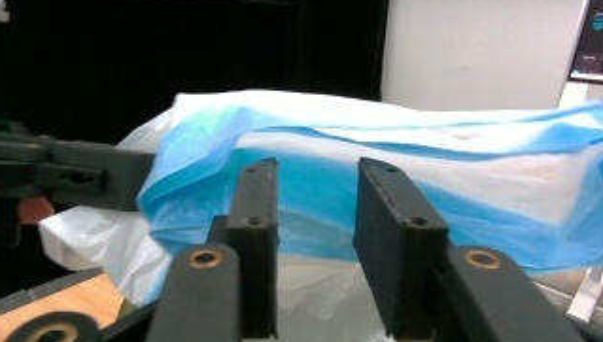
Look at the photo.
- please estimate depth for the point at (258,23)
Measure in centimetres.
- 150.5 cm
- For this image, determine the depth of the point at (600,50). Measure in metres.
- 1.553 m
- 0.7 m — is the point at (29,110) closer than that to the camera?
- No
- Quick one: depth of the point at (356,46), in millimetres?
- 1574 mm
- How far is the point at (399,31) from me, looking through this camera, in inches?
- 74.6 in
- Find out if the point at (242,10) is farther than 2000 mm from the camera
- No
